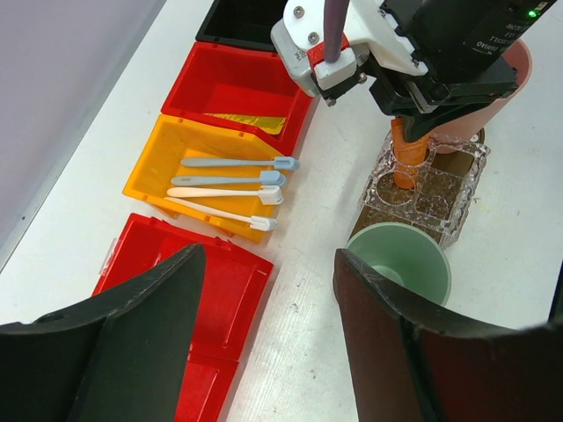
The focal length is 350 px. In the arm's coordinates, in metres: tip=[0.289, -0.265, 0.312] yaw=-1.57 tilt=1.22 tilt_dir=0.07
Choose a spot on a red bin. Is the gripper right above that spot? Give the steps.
Red bin: pixel (237, 281)
Where the gripper would land: (319, 307)
Error right in the picture ≈ -0.104 m
Error up in the picture ≈ 0.031 m
Picture right, in the arm's axes = (cos(yaw), sin(yaw)) = (cos(-1.57), sin(-1.57)) = (0.001, -1.000)
Picture up, in the arm's axes = (-sin(yaw), cos(yaw)) = (1.000, 0.001)
Move = error right · picture right + error up · picture up = -0.104 · (0.001, -1.000) + 0.031 · (1.000, 0.001) = (0.031, 0.104) m
New position = tip + move = (0.289, -0.265) + (0.031, 0.104) = (0.320, -0.161) m
Length of the move = √(0.031² + 0.104²) = 0.109 m
Lined up (within 0.02 m)? 0.109 ≥ 0.02, so no
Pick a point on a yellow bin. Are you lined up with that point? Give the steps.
Yellow bin: pixel (158, 167)
Where the gripper would land: (319, 307)
Error right in the picture ≈ -0.211 m
Error up in the picture ≈ 0.180 m
Picture right, in the arm's axes = (cos(yaw), sin(yaw)) = (cos(-1.57), sin(-1.57)) = (0.001, -1.000)
Picture up, in the arm's axes = (-sin(yaw), cos(yaw)) = (1.000, 0.001)
Move = error right · picture right + error up · picture up = -0.211 · (0.001, -1.000) + 0.180 · (1.000, 0.001) = (0.180, 0.211) m
New position = tip + move = (0.289, -0.265) + (0.180, 0.211) = (0.469, -0.054) m
Length of the move = √(0.180² + 0.211²) = 0.277 m
Lined up (within 0.02 m)? 0.277 ≥ 0.02, so no
